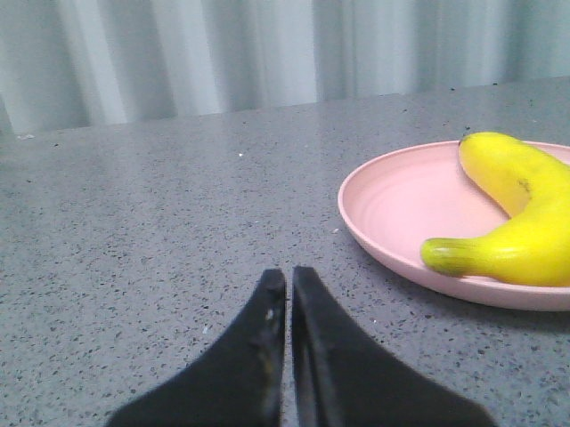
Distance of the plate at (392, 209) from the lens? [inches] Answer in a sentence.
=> Seen from the camera, the plate at (392, 209) lies at a depth of 12.7in.
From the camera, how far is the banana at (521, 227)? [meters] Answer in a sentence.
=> The banana at (521, 227) is at a depth of 0.212m.
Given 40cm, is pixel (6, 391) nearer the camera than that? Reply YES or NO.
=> YES
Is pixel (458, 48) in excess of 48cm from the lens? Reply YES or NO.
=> YES
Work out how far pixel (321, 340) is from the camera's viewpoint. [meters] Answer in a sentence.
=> From the viewpoint of this photo, pixel (321, 340) is 0.076m away.
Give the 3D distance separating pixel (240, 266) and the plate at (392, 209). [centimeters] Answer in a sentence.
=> The distance from pixel (240, 266) to the plate at (392, 209) is 12.0cm.
